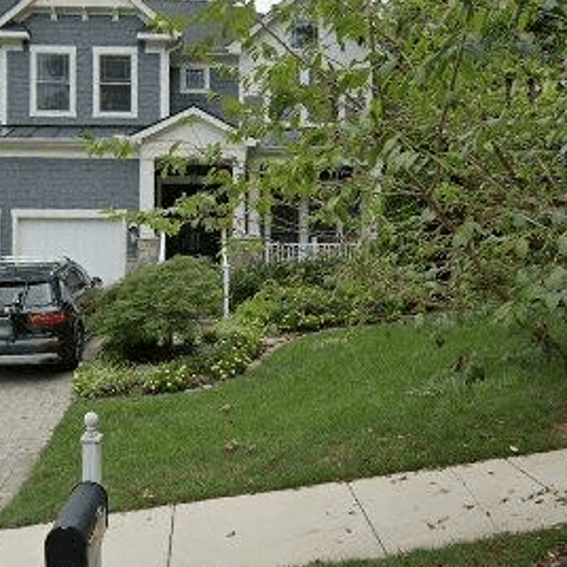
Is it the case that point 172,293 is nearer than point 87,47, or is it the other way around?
point 172,293

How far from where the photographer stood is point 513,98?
3073 mm

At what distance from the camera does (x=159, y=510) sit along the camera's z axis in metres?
5.16

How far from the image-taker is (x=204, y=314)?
31.1 feet

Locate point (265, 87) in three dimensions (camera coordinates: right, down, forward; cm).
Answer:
(-8, -83, 309)

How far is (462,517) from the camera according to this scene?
4755 mm

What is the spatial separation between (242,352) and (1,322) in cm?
321

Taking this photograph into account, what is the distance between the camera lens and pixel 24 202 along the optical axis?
14.7 m

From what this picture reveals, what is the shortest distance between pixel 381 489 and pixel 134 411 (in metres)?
3.12

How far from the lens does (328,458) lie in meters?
5.86

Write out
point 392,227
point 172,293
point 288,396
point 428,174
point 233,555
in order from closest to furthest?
point 428,174 < point 392,227 < point 233,555 < point 288,396 < point 172,293

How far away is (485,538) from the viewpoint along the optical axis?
444 centimetres

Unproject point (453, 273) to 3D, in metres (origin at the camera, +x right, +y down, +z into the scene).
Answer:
(0.74, -0.05, 3.29)

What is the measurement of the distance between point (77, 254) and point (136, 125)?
127 inches

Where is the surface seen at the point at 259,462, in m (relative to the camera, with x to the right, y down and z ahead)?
(-0.21, 1.41, 5.88)

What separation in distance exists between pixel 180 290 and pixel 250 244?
574cm

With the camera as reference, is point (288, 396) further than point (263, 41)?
Yes

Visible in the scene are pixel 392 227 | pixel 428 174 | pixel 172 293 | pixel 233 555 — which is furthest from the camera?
pixel 172 293

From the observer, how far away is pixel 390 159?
2.52 m

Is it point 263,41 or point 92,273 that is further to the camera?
point 92,273

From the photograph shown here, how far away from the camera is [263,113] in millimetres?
3269

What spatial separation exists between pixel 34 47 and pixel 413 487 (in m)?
13.9

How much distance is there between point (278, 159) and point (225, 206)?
0.34 metres
